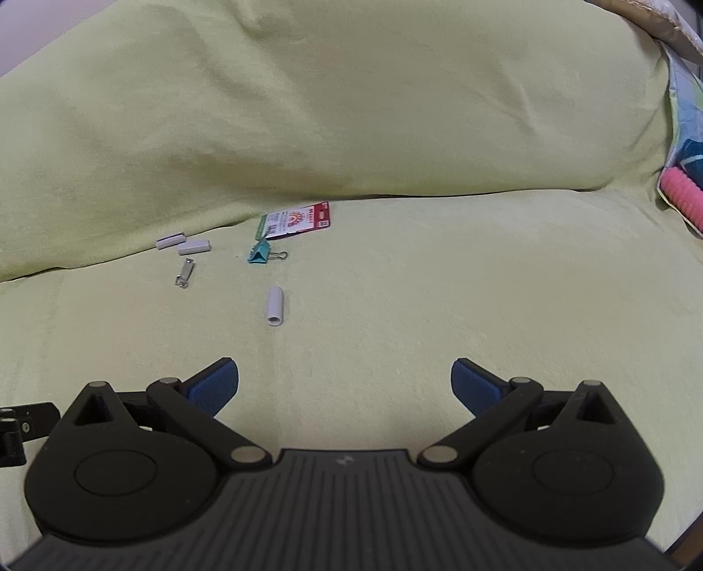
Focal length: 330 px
Is there a yellow-green sofa cover in view? (yes/no) Answer: Yes
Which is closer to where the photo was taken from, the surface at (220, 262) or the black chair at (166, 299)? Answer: Not in this picture
What's the front-to-back distance from the surface at (343, 542) to the grey tube at (276, 305), relative to the camera? Answer: 295mm
Depth check: is the surface at (480, 185) in front of the sofa backrest at (352, 110) from the camera's point of view? (yes/no) Answer: No
Tell me the distance from the viewpoint to the surface at (624, 231). Answer: 387mm
how far is the surface at (394, 59) from the surface at (334, 179) in real life Answer: 194mm
